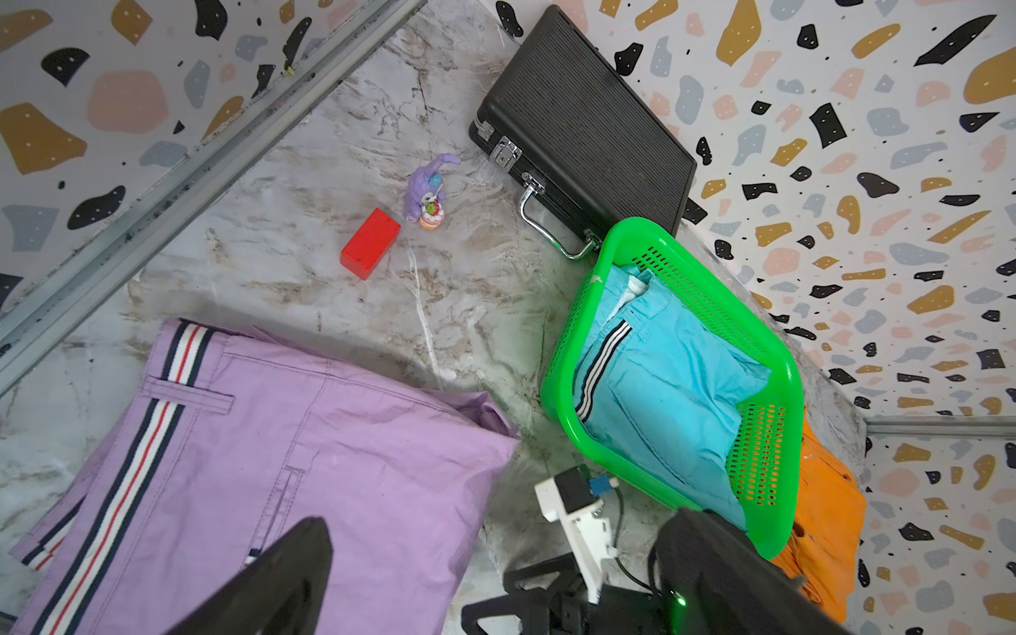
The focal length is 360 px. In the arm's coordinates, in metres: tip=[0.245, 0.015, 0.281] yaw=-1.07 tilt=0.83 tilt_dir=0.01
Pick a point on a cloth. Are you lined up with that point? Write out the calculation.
Cloth: pixel (259, 435)
Spot straight below the gripper: (375, 450)
Error right in the picture ~ -0.084 m
Error up in the picture ~ 0.014 m
Picture right, in the arm's axes = (cos(yaw), sin(yaw)) = (cos(-1.07), sin(-1.07)) = (0.480, -0.877)
Picture up, in the arm's axes = (-sin(yaw), cos(yaw)) = (0.877, 0.480)
Move = error right * picture right + error up * picture up = -0.084 * (0.480, -0.877) + 0.014 * (0.877, 0.480) = (-0.028, 0.080) m
New position = tip + move = (0.245, 0.015) + (-0.028, 0.080) = (0.217, 0.095) m
Distance to move = sqrt((-0.028)**2 + 0.080**2) = 0.085 m
Lined up (within 0.02 m)? 0.085 >= 0.02, so no
